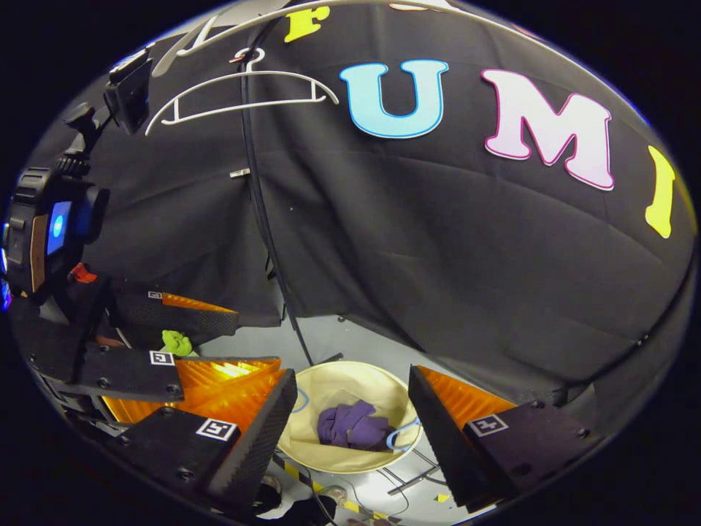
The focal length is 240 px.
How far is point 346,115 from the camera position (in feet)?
1.748

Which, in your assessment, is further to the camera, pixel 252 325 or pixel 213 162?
pixel 252 325

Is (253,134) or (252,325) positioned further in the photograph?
(252,325)

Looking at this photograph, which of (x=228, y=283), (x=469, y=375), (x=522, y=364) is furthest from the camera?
(x=228, y=283)

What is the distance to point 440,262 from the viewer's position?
0.590 meters

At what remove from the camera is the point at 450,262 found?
573 mm

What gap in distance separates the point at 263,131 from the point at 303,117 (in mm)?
163

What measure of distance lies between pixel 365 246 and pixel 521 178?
18.95 inches

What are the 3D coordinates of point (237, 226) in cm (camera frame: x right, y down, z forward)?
(-41.2, -15.2, 77.7)

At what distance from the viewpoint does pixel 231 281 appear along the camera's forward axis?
882 millimetres

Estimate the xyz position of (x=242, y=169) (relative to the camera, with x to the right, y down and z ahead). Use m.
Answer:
(-0.371, -0.365, 0.685)

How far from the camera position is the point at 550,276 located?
0.413 meters

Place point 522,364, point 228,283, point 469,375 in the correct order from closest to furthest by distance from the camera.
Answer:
point 522,364 < point 469,375 < point 228,283

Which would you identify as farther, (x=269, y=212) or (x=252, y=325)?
(x=252, y=325)

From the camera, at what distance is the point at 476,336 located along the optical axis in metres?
0.622

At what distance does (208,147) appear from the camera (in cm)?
60.8

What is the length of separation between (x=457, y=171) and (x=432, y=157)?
69 mm

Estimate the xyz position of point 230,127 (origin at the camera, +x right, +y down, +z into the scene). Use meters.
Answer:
(-0.416, -0.539, 0.605)

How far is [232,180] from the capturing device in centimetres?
69.4

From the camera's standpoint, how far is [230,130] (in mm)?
611

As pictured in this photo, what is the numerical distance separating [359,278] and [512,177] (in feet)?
1.954

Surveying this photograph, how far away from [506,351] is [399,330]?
16.41 inches

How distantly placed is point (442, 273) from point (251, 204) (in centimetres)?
67.7
